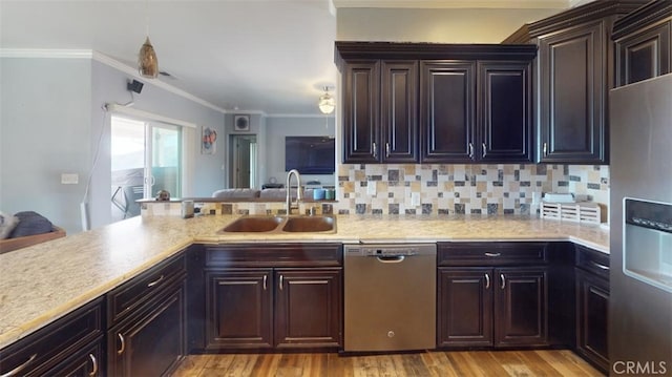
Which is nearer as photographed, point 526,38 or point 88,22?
point 526,38

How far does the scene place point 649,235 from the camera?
1.62 metres

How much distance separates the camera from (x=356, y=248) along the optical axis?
2229 millimetres

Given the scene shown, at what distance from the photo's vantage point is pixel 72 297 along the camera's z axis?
119 cm

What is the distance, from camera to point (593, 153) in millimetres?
2330

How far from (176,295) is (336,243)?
3.33ft

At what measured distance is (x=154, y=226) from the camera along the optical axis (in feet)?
8.34

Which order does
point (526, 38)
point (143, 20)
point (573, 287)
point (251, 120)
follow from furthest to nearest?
point (251, 120) > point (143, 20) > point (526, 38) > point (573, 287)

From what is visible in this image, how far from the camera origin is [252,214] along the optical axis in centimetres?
300

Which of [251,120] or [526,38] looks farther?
[251,120]

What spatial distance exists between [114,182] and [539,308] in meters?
5.49

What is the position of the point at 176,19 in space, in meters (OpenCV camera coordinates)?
(-1.45, -1.54, 3.12)

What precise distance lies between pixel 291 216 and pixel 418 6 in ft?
6.93

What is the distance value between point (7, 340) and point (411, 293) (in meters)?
1.93

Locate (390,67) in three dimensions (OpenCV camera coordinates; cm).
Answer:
(41, -93, 262)

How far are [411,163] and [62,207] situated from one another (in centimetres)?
424

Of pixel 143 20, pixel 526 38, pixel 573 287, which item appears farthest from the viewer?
pixel 143 20

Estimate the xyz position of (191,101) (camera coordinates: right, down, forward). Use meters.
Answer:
(-2.84, -1.71, 6.71)

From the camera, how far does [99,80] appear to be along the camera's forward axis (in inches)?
166

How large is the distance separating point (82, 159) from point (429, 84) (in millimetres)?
4126

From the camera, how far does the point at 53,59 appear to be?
4.06 meters

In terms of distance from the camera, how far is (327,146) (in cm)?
891

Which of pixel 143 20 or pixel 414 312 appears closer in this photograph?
pixel 414 312
